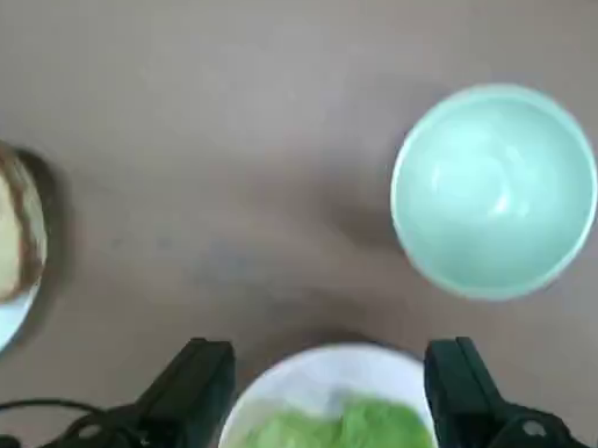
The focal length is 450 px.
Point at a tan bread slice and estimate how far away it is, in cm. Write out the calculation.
Location: (15, 230)
Edges: (15, 154), (15, 295)
Apparent size = 295 - 154 = 141 px
Physical size ~ 8.9 cm
Depth = focal length * physical size / apparent size = 450 * 8.9 / 141 = 28.4 cm
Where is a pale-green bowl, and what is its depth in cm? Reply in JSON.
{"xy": [495, 178], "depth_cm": 30.0}
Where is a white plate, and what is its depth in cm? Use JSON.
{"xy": [312, 381], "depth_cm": 31.9}
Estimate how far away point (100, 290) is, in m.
0.312
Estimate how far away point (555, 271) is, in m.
0.267
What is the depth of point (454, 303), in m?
0.321
